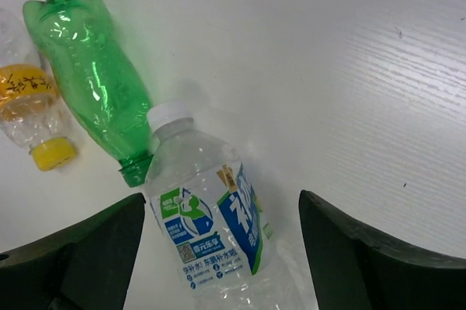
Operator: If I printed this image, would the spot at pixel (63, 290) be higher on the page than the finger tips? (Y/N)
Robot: N
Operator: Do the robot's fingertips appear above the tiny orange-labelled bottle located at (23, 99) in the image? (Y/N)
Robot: N
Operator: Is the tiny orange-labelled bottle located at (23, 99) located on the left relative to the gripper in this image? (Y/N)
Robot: Y
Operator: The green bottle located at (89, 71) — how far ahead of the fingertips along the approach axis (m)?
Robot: approximately 0.116 m
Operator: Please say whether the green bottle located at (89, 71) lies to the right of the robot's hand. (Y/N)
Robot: N
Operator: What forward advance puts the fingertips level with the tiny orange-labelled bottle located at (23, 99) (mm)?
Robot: approximately 126 mm
